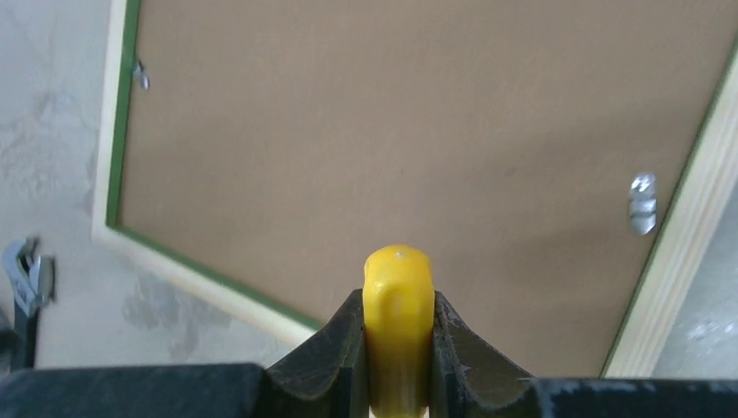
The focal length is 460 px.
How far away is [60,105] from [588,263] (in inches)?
14.60

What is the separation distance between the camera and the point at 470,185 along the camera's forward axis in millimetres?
204

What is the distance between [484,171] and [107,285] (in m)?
0.30

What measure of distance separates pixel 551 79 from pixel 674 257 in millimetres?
85

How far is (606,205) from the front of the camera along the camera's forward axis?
17.8 cm

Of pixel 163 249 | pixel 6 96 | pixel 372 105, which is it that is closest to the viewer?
pixel 372 105

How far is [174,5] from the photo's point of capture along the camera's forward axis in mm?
278

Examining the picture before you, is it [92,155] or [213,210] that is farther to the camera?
[92,155]

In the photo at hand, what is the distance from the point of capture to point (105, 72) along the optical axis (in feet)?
1.02

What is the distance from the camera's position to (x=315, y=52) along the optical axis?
9.24 inches

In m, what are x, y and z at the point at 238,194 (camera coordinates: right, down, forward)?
(-0.074, -0.008, 0.268)

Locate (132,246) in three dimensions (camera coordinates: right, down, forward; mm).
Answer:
(-154, 25, 310)

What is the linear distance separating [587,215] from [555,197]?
0.01m

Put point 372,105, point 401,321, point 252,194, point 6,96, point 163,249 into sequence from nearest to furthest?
point 401,321 < point 372,105 < point 252,194 < point 163,249 < point 6,96

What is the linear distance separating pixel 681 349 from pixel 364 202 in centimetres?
15.6

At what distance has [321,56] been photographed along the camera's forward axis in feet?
0.77

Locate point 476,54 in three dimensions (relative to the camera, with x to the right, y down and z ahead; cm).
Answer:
(4.7, -6.7, 19.7)

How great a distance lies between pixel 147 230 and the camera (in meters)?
0.31

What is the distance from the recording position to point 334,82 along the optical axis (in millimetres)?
231

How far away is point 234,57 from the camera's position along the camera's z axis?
0.26m

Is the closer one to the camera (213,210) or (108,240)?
(213,210)

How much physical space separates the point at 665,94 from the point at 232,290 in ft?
0.78
